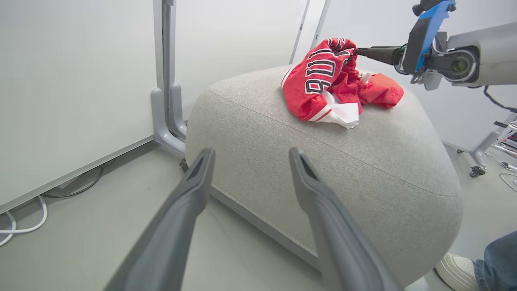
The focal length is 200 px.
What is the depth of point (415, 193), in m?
0.277
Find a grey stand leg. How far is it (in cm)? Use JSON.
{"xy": [158, 112], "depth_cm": 64.2}
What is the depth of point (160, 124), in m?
0.671
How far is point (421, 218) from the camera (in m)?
0.271
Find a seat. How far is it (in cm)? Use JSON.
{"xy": [383, 153], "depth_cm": 30.9}
